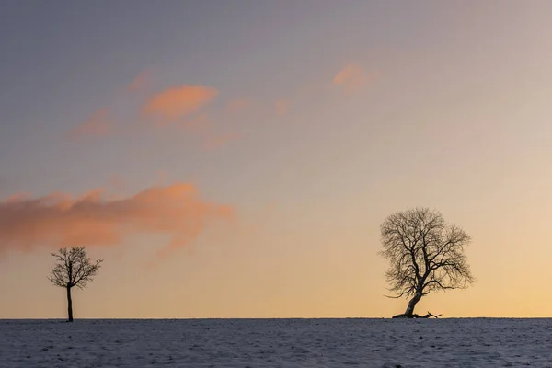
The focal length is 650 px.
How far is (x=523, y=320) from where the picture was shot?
236 ft

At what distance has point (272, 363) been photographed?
86.2 feet

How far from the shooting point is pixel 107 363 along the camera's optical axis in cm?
2667

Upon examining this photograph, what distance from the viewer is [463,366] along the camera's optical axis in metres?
25.5

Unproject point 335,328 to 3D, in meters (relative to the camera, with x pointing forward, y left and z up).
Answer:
(53.84, -4.88, -11.91)

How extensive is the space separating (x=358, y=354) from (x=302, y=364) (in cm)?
500

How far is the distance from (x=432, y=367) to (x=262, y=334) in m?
23.0

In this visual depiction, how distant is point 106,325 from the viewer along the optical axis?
69.6 meters

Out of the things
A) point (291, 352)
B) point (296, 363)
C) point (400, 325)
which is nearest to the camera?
point (296, 363)

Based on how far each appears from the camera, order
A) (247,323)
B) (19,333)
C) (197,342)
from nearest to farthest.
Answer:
1. (197,342)
2. (19,333)
3. (247,323)

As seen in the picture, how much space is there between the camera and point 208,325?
65.2m

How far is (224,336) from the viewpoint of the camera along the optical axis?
4462 centimetres

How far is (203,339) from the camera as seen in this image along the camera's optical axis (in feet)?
133

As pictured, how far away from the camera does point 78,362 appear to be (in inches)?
1063

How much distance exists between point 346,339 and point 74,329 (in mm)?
27869

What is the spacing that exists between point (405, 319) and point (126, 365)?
56078 millimetres

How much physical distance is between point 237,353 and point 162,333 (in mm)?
18437

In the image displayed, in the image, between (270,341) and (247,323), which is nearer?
(270,341)

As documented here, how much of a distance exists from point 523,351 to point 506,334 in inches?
553

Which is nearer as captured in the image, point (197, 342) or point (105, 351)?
point (105, 351)

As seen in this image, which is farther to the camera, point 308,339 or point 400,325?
point 400,325

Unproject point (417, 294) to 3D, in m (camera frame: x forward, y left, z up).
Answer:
(79.94, -17.23, -13.53)

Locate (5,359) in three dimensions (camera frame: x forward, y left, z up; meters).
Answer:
(28.42, 11.72, -7.60)
